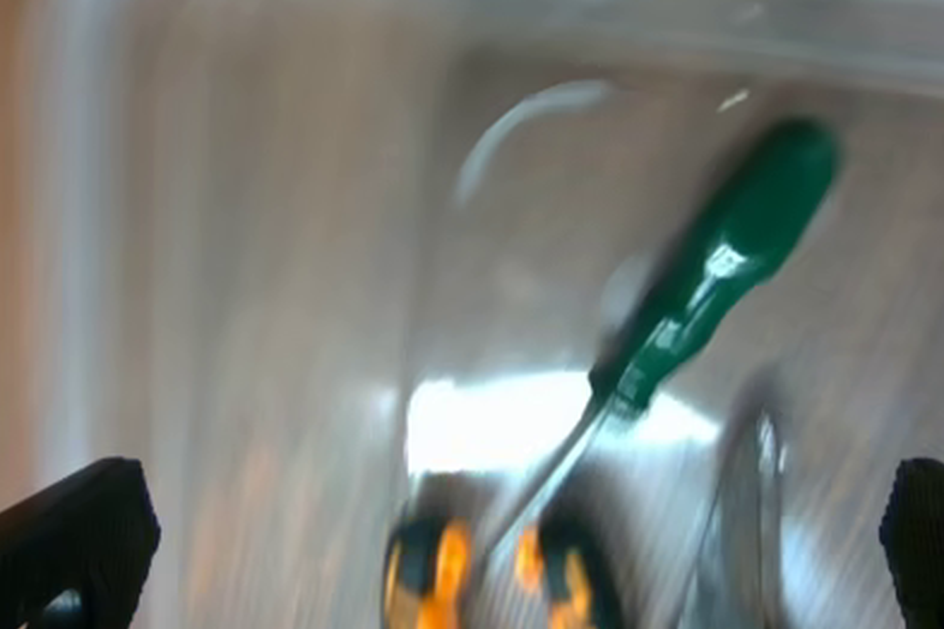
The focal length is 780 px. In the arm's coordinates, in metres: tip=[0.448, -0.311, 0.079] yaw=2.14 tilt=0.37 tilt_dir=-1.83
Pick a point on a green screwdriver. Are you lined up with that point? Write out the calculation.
Green screwdriver: pixel (741, 241)
Where the gripper would land: (616, 310)
Gap right in the image ≈ 0.025 m
Gap up in the image ≈ 0.017 m
Image right, in the arm's axes = (cos(yaw), sin(yaw)) = (cos(2.14), sin(2.14)) = (-0.539, 0.842)
Image up, in the arm's axes = (-sin(yaw), cos(yaw)) = (-0.842, -0.539)
Move = gap right · image right + gap up · image up = 0.025 · (-0.539, 0.842) + 0.017 · (-0.842, -0.539) = (-0.028, 0.012) m
Goal = tip + move = (0.448, -0.311) + (-0.028, 0.012) = (0.420, -0.299) m
Distance to move = √((-0.028)² + 0.012²) = 0.030 m
Lined up (within 0.02 m)? 0.030 ≥ 0.02, so no
